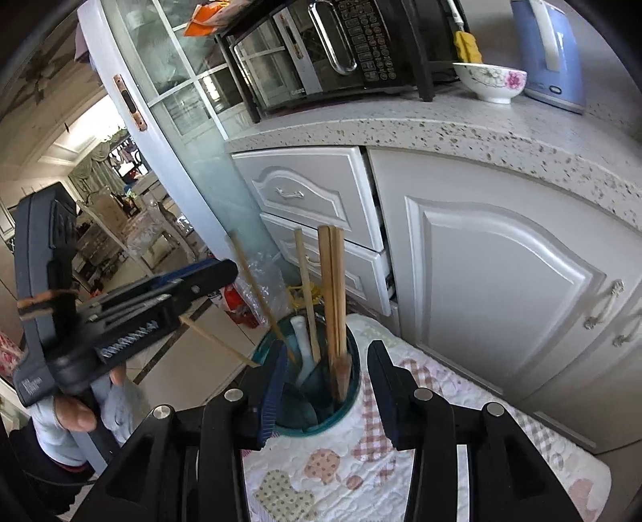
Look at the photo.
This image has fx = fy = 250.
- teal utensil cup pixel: x=341, y=410
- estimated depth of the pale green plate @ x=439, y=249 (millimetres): Not in this picture.
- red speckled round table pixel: Can't see any red speckled round table.
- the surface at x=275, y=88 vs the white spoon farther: surface at x=275, y=88
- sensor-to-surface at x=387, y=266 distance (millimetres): 526
